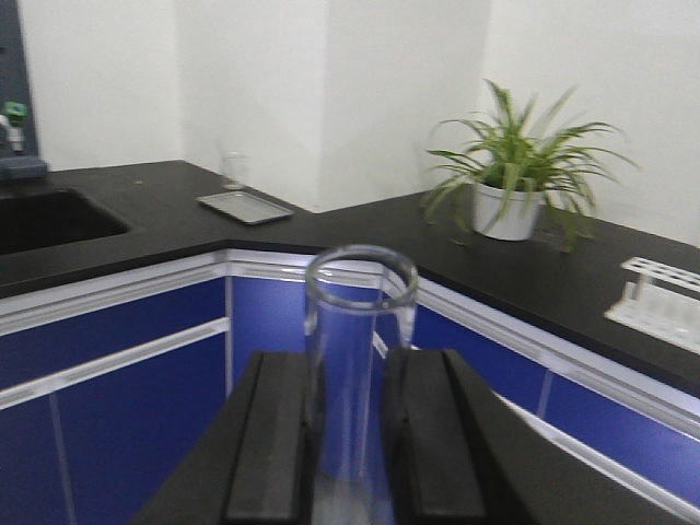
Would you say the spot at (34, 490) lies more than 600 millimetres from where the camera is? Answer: Yes
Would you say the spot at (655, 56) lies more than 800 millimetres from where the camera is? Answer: Yes
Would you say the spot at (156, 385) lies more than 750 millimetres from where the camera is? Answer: Yes
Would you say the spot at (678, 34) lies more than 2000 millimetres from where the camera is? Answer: No
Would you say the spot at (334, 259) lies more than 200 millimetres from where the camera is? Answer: No
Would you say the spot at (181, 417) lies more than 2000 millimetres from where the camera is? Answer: No
